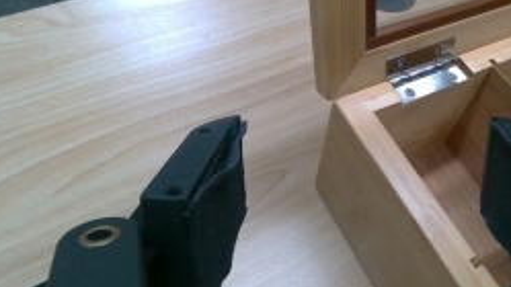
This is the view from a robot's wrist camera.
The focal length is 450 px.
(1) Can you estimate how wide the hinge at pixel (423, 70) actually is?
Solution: 1.9 centimetres
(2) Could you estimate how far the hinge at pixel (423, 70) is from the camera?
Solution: It's roughly 19.4 centimetres from the lens.
